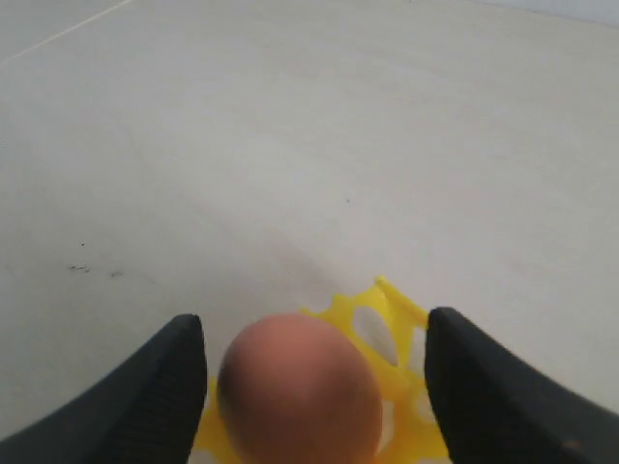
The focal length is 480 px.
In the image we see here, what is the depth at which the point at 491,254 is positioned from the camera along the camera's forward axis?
0.708 ft

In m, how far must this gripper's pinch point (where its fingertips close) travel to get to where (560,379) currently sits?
0.106

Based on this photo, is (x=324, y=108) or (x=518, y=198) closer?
(x=518, y=198)

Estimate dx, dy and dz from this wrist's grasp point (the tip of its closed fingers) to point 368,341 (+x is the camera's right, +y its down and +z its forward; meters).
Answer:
(0.023, 0.019, 0.074)

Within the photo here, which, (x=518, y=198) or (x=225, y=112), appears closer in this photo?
(x=518, y=198)

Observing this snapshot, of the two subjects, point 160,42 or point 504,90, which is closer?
point 504,90

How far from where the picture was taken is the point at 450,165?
0.860 feet

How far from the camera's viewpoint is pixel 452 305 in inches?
7.94

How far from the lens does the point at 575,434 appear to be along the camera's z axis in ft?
0.214

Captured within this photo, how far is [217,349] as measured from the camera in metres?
0.209

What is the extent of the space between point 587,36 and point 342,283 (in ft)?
0.818

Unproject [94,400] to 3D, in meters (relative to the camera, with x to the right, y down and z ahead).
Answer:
(-0.035, 0.031, 0.079)

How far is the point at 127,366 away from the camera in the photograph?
3.55 inches

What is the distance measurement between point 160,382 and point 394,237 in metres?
0.163

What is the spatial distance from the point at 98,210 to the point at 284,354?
22.2cm

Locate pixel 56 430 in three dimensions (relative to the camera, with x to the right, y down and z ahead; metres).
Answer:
(-0.037, 0.032, 0.070)

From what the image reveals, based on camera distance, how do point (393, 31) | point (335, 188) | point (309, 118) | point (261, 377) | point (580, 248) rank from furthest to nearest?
point (393, 31), point (309, 118), point (335, 188), point (580, 248), point (261, 377)

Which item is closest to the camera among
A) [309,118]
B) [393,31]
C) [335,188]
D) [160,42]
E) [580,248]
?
[580,248]

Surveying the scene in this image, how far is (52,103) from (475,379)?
0.430 m

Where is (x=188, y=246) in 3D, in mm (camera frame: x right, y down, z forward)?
(-65, 18, 259)

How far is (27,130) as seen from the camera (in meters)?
0.392

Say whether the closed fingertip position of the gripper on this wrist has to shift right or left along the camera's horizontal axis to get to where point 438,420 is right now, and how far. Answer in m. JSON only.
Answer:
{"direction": "right", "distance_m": 0.029}

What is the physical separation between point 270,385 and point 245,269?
0.419 feet

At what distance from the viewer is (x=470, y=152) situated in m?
0.266

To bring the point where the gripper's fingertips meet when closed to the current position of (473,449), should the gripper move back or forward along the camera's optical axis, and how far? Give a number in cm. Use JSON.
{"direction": "back", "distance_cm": 2.8}

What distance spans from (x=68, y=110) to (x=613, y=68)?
0.400m

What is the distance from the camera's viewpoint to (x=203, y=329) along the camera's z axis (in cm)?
21.9
